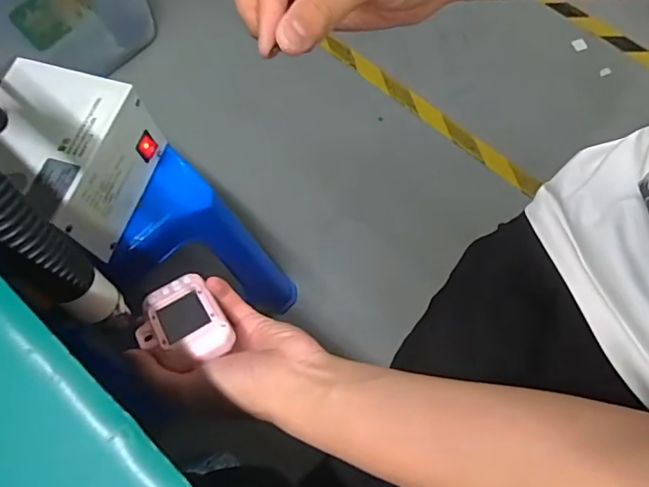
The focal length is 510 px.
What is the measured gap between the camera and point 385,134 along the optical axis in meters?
1.169

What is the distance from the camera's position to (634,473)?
0.211 m

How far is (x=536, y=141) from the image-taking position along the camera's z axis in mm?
1253

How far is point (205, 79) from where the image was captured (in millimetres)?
1265

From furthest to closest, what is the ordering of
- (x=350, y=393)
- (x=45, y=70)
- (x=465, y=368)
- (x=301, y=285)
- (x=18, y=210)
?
1. (x=301, y=285)
2. (x=45, y=70)
3. (x=465, y=368)
4. (x=350, y=393)
5. (x=18, y=210)

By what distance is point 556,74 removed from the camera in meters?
1.171

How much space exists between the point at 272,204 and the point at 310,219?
9.2 cm

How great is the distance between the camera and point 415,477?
0.277m

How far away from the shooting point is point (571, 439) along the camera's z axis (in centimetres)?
23.5

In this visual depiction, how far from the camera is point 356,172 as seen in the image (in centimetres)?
117.8

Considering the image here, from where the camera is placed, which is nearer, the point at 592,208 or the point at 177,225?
the point at 592,208

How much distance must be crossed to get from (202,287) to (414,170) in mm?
836

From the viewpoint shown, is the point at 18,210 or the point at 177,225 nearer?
the point at 18,210

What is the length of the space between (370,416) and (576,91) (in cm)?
115.5

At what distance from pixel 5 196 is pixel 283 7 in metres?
0.158

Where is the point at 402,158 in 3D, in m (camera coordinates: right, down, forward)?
(0.178, -0.194, 1.160)

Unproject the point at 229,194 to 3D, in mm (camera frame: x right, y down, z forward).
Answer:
(-209, -108, 1155)

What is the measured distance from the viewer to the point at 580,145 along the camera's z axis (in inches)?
49.31

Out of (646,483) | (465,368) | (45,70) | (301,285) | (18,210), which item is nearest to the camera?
(646,483)

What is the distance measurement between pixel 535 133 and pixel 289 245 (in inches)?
26.41

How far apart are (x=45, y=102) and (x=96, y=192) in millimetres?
104

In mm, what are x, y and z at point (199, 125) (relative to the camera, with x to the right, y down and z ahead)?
(-286, -272, 1205)

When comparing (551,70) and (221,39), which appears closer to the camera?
(551,70)
